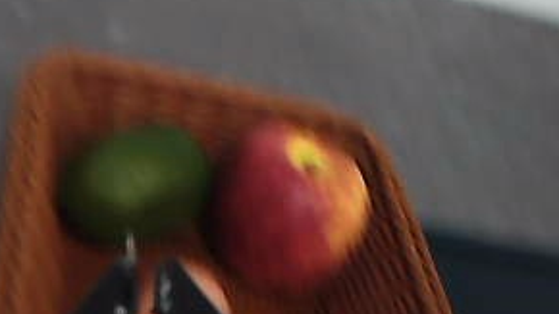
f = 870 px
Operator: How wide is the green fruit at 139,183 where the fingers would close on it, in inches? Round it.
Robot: I'd estimate 2 in.
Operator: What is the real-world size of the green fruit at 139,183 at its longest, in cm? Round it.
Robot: That's around 7 cm.
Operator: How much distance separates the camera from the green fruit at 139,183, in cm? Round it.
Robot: The camera is 39 cm from the green fruit at 139,183.
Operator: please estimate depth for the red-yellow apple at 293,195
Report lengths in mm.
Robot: It's roughly 391 mm from the lens.
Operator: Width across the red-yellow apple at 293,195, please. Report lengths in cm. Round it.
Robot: 7 cm or so.
